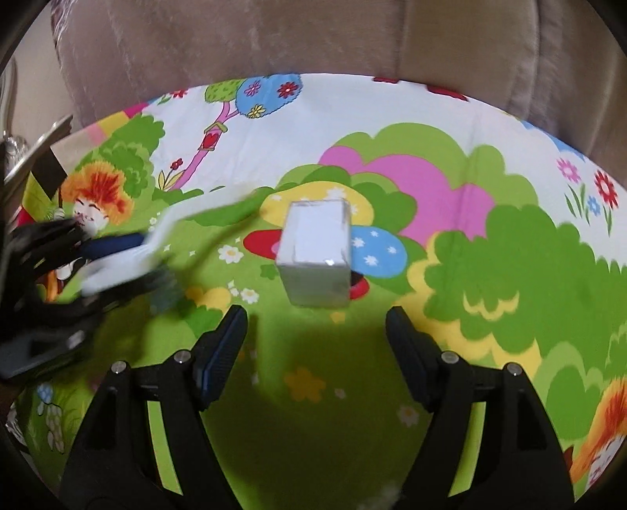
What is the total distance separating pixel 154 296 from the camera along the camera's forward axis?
147 millimetres

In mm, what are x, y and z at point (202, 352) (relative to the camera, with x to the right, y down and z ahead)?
(-43, 40, 76)

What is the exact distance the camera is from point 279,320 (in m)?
0.128

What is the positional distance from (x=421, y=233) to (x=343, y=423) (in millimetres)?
121

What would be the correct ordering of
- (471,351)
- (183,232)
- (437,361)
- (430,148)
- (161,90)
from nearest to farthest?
1. (437,361)
2. (471,351)
3. (430,148)
4. (183,232)
5. (161,90)

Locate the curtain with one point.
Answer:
[313, 35]

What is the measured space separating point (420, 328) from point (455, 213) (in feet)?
0.272

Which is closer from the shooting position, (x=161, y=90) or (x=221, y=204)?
(x=221, y=204)

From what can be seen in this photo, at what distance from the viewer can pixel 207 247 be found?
0.171 meters

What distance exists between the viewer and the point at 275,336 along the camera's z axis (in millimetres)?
122

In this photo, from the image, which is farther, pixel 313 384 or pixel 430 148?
pixel 430 148

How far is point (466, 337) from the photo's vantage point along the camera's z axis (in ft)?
0.341

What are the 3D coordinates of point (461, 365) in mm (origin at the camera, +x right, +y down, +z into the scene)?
(50, 42, 64)

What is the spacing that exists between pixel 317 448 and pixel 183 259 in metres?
0.158

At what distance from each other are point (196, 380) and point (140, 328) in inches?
4.28

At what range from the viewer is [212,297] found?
0.142 metres

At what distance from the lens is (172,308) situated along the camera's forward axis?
139 millimetres

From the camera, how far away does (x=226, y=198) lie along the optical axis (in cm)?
14.7
